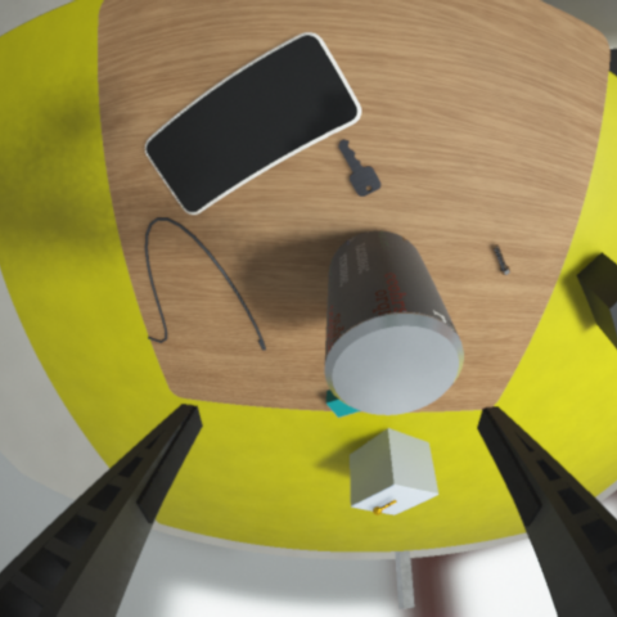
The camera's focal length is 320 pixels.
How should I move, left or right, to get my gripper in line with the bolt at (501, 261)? Right
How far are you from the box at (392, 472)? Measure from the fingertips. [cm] 27.8 cm
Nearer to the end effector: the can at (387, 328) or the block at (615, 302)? The can
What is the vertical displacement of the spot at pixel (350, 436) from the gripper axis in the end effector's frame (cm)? 21.3 cm down
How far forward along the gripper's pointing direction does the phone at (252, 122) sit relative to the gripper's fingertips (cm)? 13.1 cm
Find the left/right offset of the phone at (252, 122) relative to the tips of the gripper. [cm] 5.6 cm to the left
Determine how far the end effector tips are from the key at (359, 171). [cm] 16.9 cm
